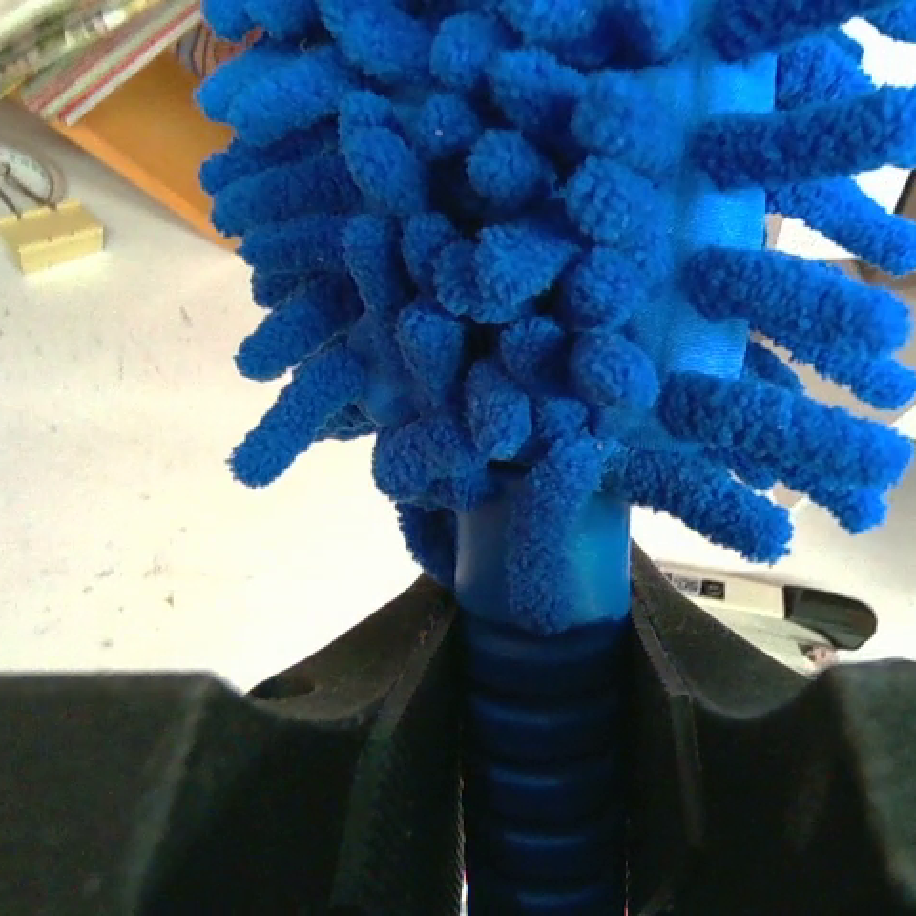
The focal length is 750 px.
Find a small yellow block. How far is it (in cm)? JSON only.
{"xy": [44, 237], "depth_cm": 45.8}
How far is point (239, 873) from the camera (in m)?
0.04
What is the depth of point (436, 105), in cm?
8.0
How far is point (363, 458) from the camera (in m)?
0.48
